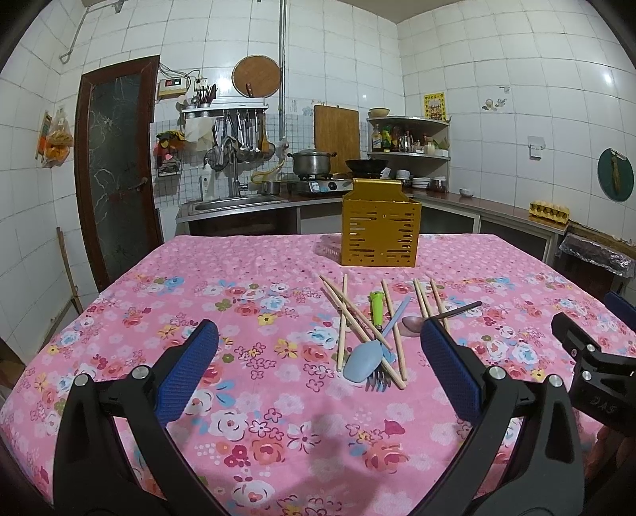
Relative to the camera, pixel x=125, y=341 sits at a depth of 23.2 centimeters.
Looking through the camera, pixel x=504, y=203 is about 144.9 centimeters away.
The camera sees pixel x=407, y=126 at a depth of 186.9 centimeters.
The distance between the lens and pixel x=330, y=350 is 25.8 centimeters.
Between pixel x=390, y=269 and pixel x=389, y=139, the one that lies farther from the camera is pixel x=389, y=139.
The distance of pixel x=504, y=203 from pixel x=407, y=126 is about 106.1 centimeters.
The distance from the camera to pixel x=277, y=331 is 28.8 centimeters.
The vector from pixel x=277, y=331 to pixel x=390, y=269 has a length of 26.3 centimeters.
